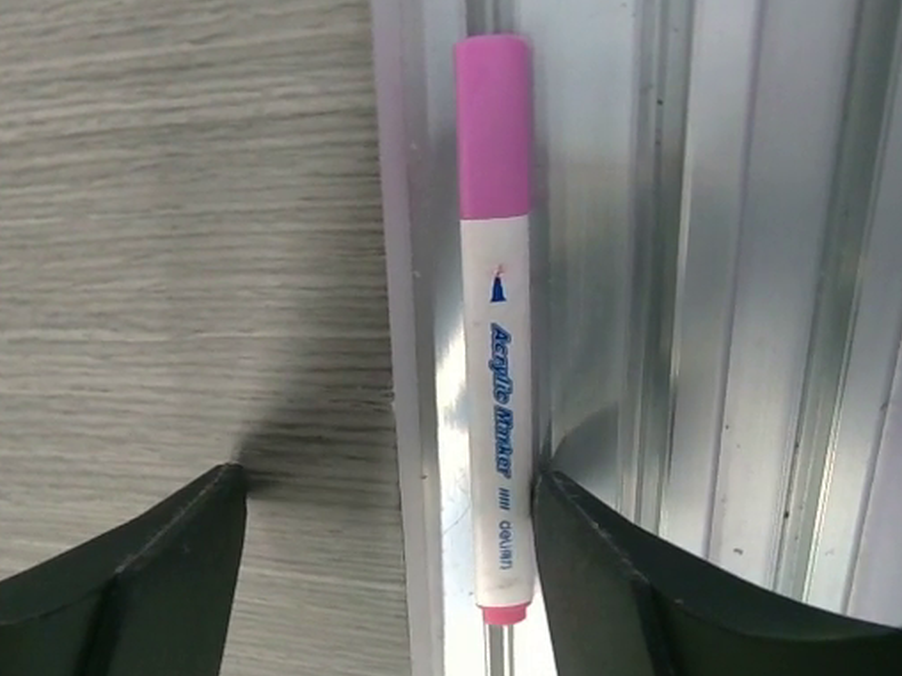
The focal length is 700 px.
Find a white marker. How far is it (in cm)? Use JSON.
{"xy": [492, 64], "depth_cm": 11.3}
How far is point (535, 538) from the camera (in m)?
0.146
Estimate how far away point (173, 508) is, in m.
0.112
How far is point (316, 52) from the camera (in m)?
0.116
